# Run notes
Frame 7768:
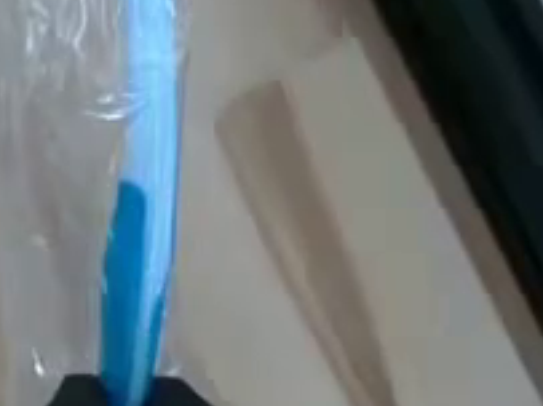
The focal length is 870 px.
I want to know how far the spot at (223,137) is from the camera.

Roughly 17.9 cm.

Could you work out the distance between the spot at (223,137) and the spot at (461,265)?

Straight line: 6.2 cm.

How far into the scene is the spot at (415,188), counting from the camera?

The spot at (415,188) sits about 20.0 cm away.

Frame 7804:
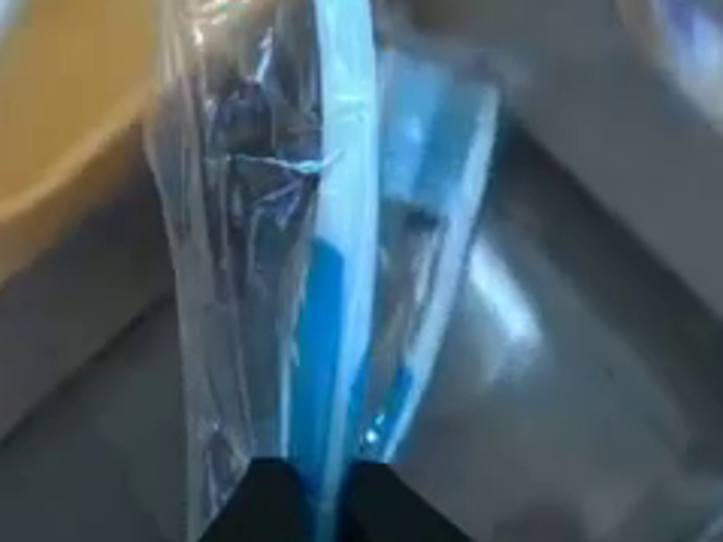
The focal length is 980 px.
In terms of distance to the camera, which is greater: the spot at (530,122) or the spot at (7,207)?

It would be the spot at (530,122).

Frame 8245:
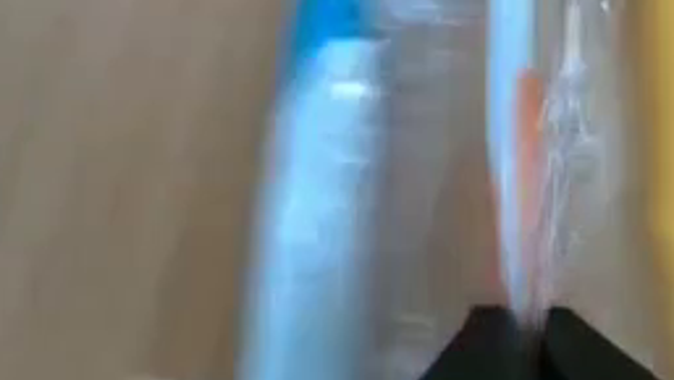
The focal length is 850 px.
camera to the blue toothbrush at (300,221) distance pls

It's roughly 10.6 cm from the lens.

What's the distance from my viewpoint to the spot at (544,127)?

It's about 11.2 cm away.

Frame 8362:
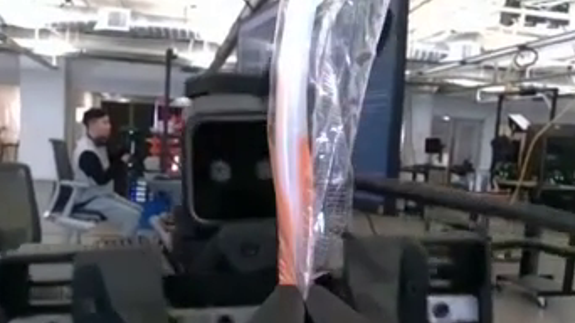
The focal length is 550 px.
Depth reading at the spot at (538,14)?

That's 503.0 cm.

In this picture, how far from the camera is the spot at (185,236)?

Somewhere near 20.9 cm.

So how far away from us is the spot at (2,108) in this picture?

I'd estimate 473.8 cm.

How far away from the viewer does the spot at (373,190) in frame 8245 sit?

11.0 cm.

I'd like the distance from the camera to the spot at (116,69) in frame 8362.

The depth is 488.3 cm.

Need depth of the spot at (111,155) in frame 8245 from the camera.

Estimated at 11.1 cm.

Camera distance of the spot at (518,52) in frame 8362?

504.8 cm from the camera.

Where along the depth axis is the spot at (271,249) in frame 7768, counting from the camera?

Depth: 18.1 cm.

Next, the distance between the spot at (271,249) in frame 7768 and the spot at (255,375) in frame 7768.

That's roughly 2.5 cm.

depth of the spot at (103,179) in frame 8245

Maybe 11.1 cm.

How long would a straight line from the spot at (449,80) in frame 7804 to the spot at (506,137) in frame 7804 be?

Roughly 2.7 cm.

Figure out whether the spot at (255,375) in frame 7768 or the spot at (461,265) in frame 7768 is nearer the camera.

Going with the spot at (255,375) in frame 7768.

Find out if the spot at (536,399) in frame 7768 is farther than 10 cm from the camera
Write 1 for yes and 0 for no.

1

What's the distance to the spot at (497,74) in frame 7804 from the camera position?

It's about 23.6 cm away.

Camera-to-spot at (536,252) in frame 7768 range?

Roughly 20.5 cm.

